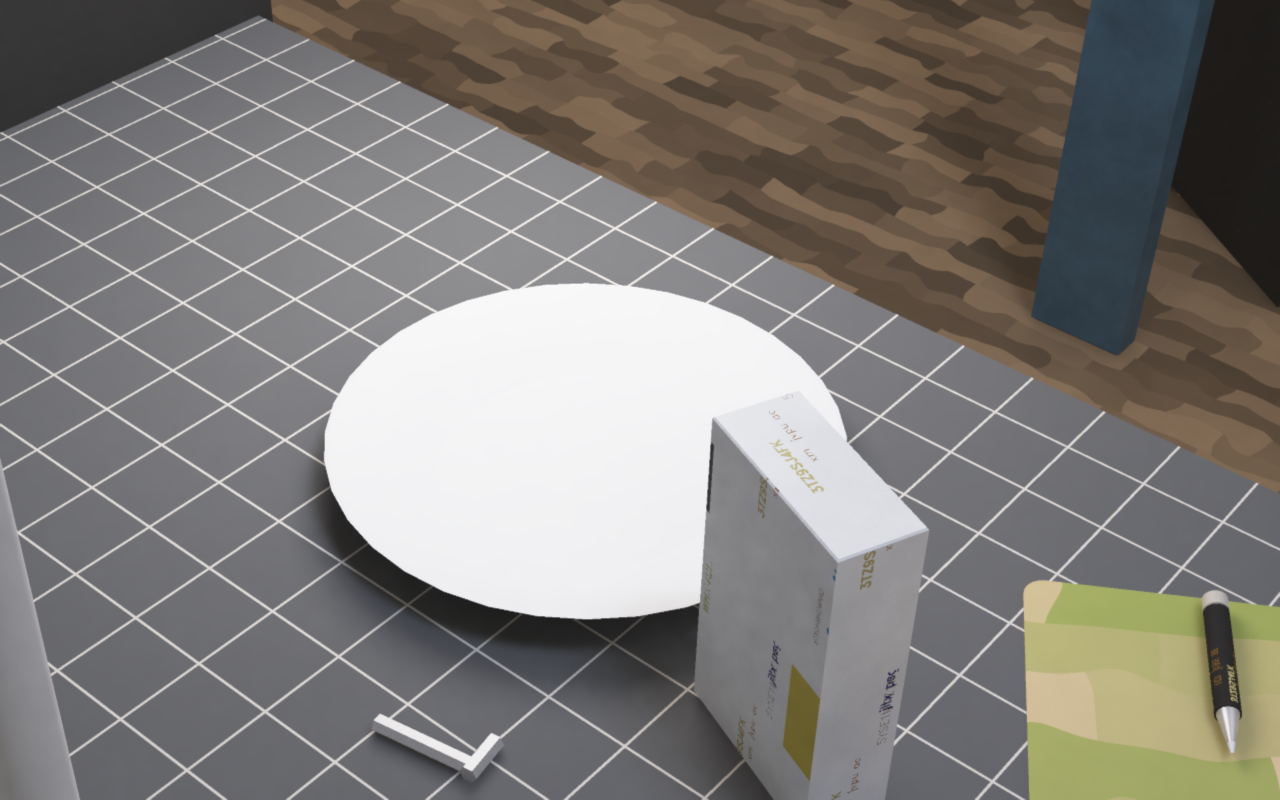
I'm wondering how far the box at (804, 602) is from the marker at (1222, 665). Reply in plain English. 9.1 inches or so.
How much further from the lens than the box at (804, 602) is the plate at (552, 444)? Reply in plain English. That's about 9.5 inches.
Compute the depth of the hex key at (439, 749) in camera coordinates. Reply in plain English. Maybe 31.0 inches.
If I'm looking through this camera, how far away is the marker at (1222, 665)? Reply in plain English. 32.6 inches or so.
The spot at (13, 638) or the spot at (1097, 584), which one's closer? Reply in plain English. The spot at (13, 638), it seems.
Where along the depth axis is the spot at (908, 21), counting from the camera? Reply in plain English. Maybe 109.8 inches.
